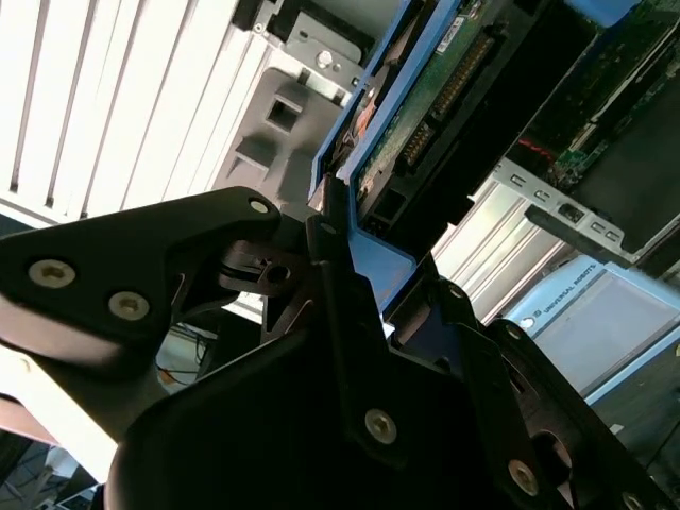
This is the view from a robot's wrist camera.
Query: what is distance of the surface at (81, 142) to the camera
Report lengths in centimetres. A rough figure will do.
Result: Maybe 45 cm.
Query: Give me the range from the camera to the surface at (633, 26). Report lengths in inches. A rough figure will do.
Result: Roughly 14 in from the viewpoint.
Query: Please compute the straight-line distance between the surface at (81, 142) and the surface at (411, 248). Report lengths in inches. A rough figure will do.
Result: That's roughly 18 in.
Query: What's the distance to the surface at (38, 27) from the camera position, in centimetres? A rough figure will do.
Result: It's roughly 40 cm from the lens.
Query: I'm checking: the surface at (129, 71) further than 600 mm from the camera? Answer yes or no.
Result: No
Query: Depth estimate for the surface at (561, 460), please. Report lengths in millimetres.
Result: It's 96 mm away.
